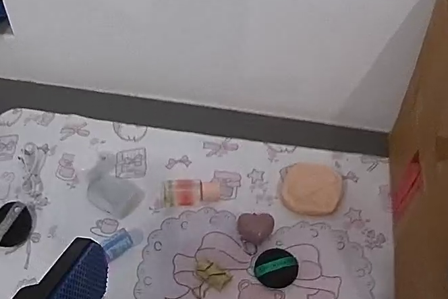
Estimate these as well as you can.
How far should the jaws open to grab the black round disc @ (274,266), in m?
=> 0.040 meters
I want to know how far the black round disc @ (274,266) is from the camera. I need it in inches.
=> Somewhere near 14.6 inches.
